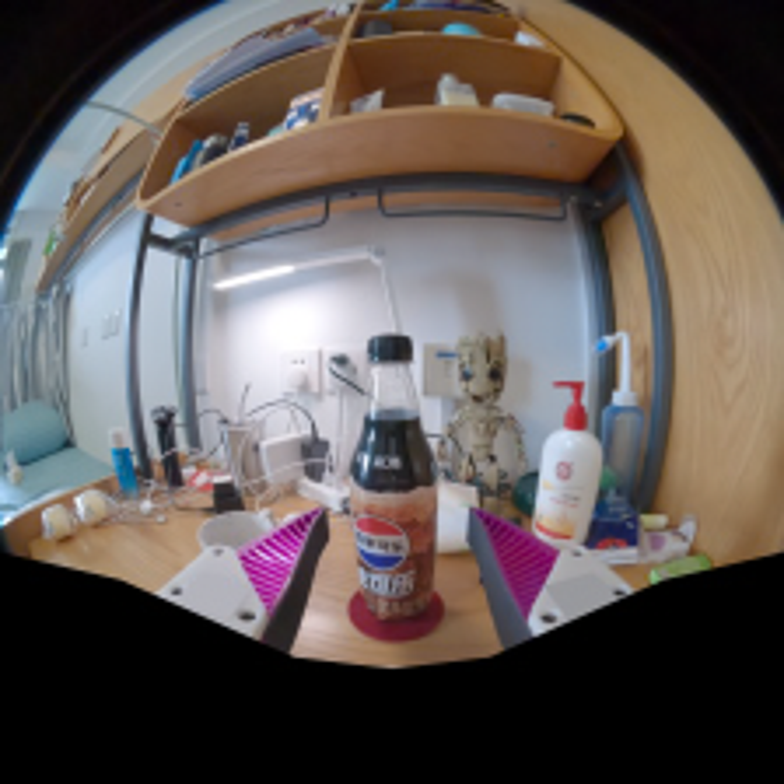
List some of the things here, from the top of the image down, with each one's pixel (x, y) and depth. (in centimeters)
white desk lamp: [344, 257], 46.5 cm
white wall socket: [439, 365], 48.9 cm
white wall socket: [299, 369], 57.3 cm
white wall socket: [355, 369], 55.6 cm
blue bottle: [621, 421], 32.6 cm
wooden robot figurine: [477, 425], 39.6 cm
white pump bottle: [572, 460], 28.3 cm
dark soda bottle: [393, 470], 18.0 cm
white power strip: [309, 488], 47.1 cm
white bowl: [229, 530], 27.1 cm
blue box: [614, 533], 26.5 cm
red round coaster: [358, 610], 22.9 cm

